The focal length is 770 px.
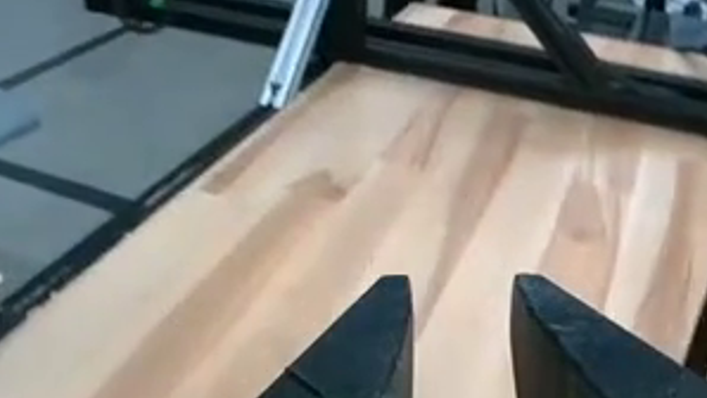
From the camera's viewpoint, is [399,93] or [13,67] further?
[13,67]

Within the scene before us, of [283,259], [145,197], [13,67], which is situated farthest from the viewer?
[13,67]

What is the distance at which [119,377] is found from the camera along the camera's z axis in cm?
37.6

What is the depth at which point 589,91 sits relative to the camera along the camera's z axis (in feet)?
2.086

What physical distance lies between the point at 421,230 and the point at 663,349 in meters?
0.160

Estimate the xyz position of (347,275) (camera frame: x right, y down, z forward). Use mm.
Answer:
(-3, 44, 446)

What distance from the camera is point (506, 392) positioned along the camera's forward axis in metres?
0.371

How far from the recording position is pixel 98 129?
8.126ft

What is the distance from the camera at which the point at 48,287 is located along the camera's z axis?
0.430 m

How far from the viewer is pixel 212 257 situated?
18.08 inches

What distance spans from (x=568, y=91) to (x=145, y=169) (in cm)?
179.7

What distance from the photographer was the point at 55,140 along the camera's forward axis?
7.913 feet

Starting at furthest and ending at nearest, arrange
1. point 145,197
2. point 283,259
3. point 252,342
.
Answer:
point 145,197 → point 283,259 → point 252,342

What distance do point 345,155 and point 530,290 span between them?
46.9cm

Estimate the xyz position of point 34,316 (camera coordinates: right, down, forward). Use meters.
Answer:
(-0.165, 0.061, 0.412)

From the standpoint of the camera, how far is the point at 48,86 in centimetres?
274.5

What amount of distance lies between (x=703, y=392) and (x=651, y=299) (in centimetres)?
38.8

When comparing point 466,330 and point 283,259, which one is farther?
point 283,259

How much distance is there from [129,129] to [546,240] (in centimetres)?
217.7

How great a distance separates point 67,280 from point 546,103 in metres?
0.404

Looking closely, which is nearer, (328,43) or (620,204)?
(620,204)

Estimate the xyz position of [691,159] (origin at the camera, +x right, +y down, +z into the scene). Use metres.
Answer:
(0.257, -0.030, 0.572)

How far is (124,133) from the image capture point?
244.9 centimetres
